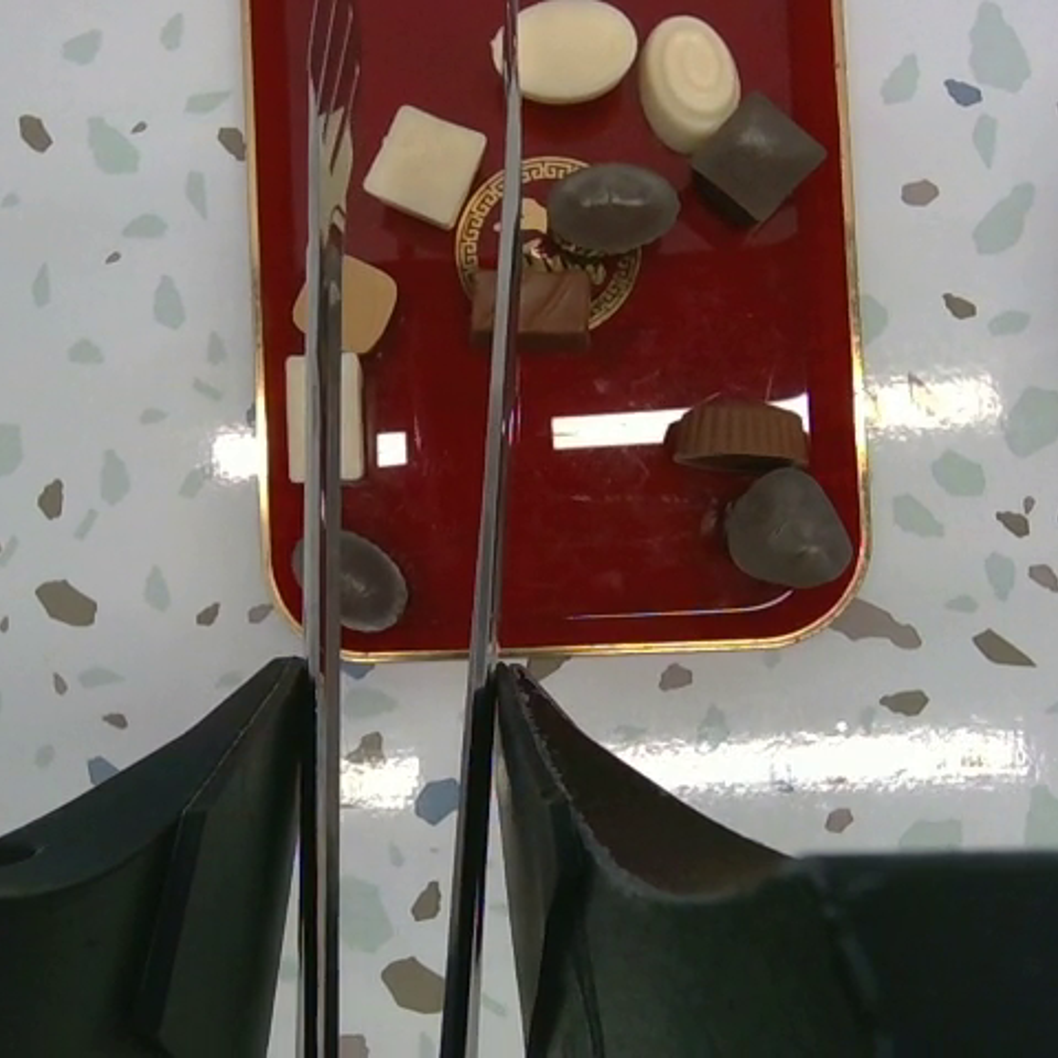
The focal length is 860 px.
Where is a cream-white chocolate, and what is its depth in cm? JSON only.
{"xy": [688, 82], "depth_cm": 23.9}
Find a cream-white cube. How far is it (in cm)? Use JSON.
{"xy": [424, 166], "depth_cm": 24.3}
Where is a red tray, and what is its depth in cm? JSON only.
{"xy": [724, 309], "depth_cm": 25.2}
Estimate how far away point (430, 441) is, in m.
0.26
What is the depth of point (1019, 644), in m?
0.25
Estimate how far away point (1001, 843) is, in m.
0.25
